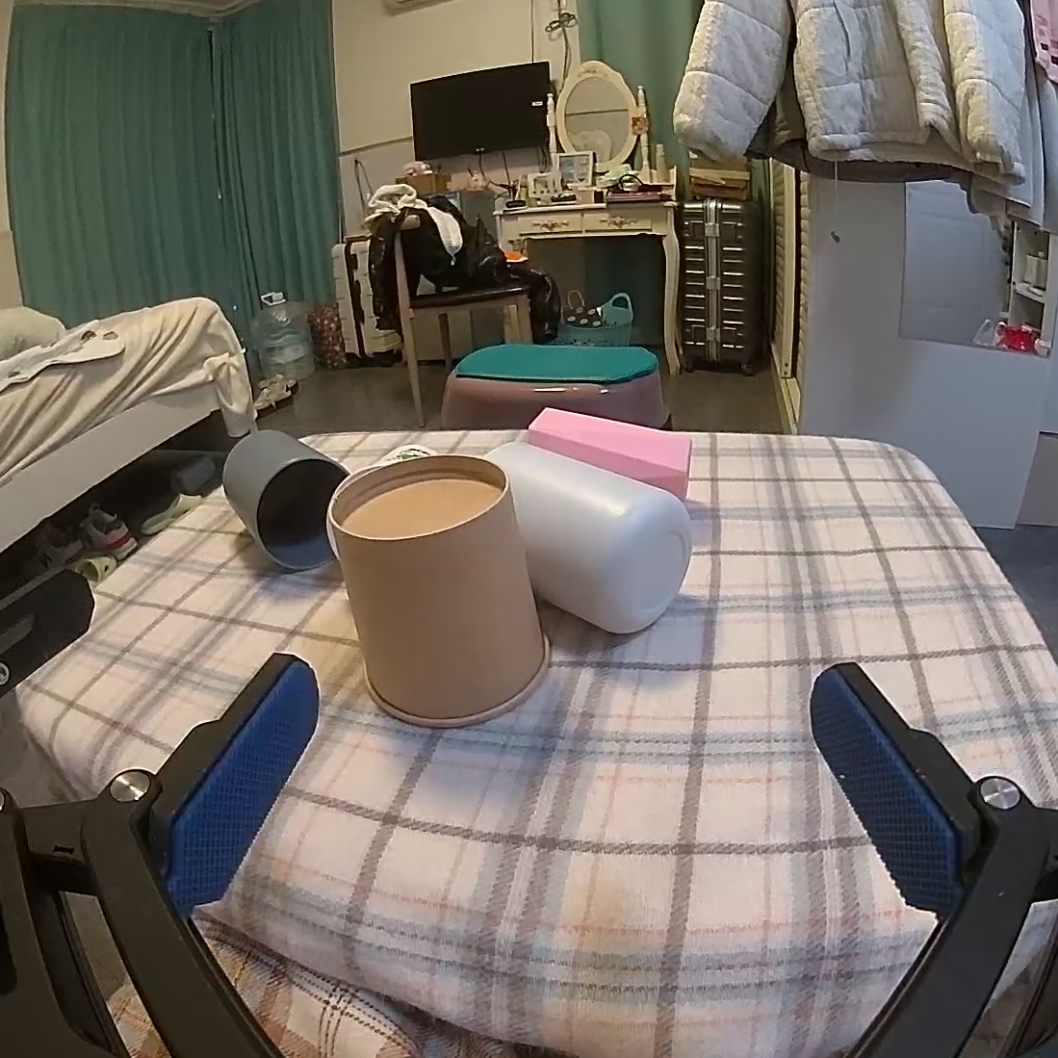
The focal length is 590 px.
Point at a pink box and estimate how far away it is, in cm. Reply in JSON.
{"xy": [611, 446], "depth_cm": 34.2}
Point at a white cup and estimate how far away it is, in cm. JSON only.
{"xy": [602, 543], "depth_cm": 24.3}
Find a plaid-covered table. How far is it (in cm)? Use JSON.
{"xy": [761, 711], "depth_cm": 22.1}
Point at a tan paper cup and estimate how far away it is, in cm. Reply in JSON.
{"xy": [443, 591], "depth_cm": 20.7}
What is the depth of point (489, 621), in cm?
21.9
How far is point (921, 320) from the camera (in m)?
1.061
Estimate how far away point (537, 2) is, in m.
2.137
